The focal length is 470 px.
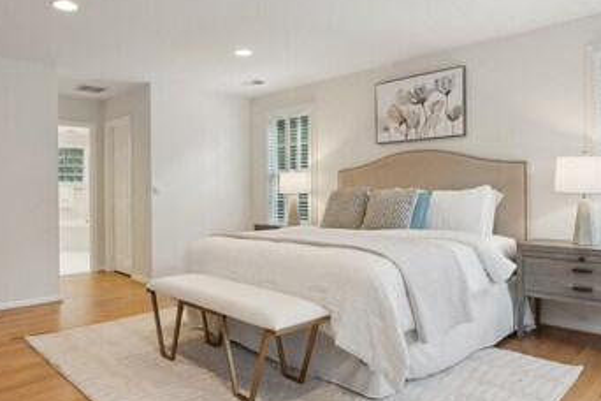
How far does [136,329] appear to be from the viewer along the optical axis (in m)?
3.67

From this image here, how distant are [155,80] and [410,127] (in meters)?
2.93

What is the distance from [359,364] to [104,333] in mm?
2097

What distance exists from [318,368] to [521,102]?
2.79m

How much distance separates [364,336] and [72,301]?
3.46 metres

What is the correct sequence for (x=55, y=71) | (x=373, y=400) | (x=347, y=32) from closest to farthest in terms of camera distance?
(x=373, y=400)
(x=347, y=32)
(x=55, y=71)

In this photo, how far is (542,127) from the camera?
393 cm

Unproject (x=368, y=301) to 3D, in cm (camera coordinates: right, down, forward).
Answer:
(33, 51, 242)

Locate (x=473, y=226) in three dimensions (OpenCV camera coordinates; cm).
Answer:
(134, 20, 380)

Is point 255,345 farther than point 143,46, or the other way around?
point 143,46

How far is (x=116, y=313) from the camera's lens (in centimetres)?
418

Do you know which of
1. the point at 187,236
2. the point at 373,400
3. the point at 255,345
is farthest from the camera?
the point at 187,236

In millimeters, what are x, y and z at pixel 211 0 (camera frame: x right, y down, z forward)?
(-621, -1373, 3177)

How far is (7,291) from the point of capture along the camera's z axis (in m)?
4.32

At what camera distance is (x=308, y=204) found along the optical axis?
572 centimetres

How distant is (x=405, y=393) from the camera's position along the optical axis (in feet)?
8.53

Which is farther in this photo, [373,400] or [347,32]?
[347,32]

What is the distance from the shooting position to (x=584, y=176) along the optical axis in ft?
11.0

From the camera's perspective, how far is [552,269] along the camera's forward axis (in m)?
3.40

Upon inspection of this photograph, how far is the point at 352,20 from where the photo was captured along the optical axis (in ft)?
11.9

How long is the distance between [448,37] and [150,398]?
11.9ft

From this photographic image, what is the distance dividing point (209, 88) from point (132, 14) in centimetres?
253
